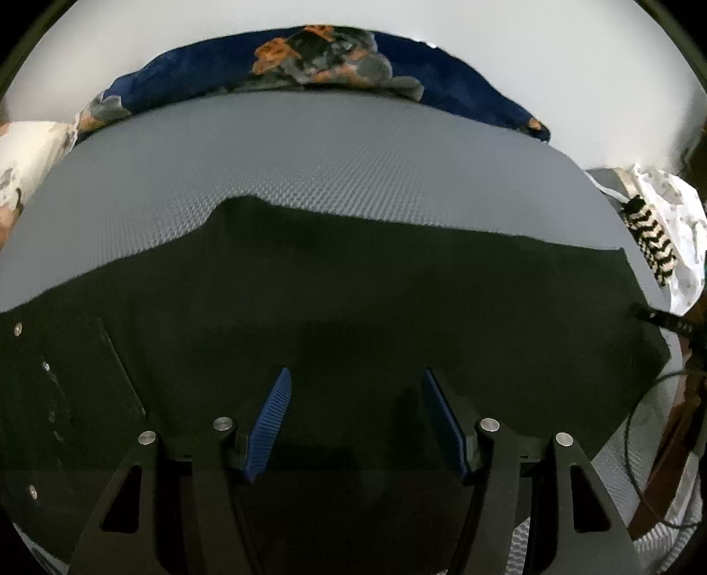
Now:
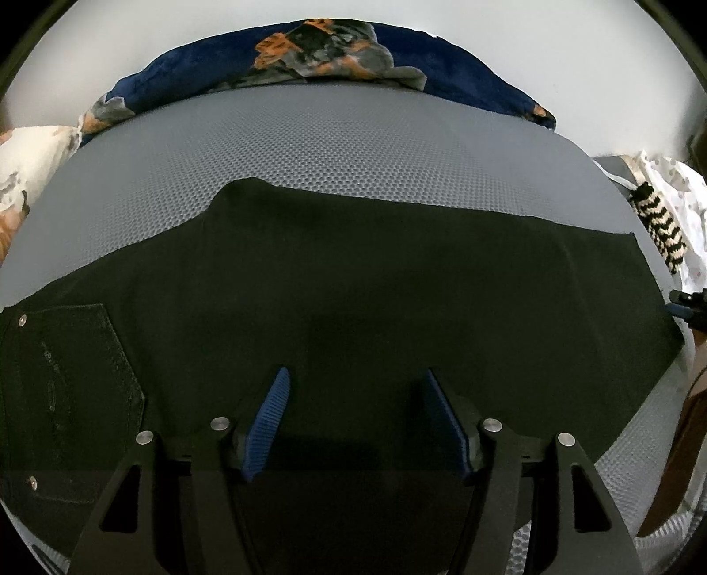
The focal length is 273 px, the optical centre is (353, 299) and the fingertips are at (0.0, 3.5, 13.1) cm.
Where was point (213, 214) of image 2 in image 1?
[210, 229]
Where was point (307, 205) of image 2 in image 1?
[303, 222]
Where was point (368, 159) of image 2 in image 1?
[364, 174]
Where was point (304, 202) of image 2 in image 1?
[300, 219]
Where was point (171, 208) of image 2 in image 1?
[168, 219]
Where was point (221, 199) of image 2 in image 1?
[218, 214]
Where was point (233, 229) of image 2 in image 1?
[231, 243]
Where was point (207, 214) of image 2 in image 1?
[205, 228]
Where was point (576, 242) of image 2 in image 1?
[566, 260]
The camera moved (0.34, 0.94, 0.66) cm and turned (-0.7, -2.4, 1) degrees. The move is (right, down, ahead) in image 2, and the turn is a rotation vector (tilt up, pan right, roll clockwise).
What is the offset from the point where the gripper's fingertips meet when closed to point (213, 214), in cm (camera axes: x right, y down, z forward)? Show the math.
Same point in image 1: (210, 229)
Lens distortion: too large to triangulate
Depth: about 14.8 cm
Right of the camera: about -8.8 cm
Down from the camera: about -5.2 cm
Offset = (right, down, depth) - fingertips = (-8.8, -5.2, 14.8) - (0.0, 3.5, 13.1) = (-8.8, -8.7, 1.7) cm
Would closing now pinch that exact spot? no
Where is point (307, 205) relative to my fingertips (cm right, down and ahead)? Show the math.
Same point in image 1: (303, 222)
Lens distortion: too large to triangulate
Depth: about 16.1 cm
Right of the camera: about -2.9 cm
Down from the camera: about -5.8 cm
Offset = (right, down, depth) - fingertips = (-2.9, -5.8, 16.1) - (0.0, 3.5, 13.1) = (-2.9, -9.3, 3.0) cm
Would closing now pinch that exact spot? no
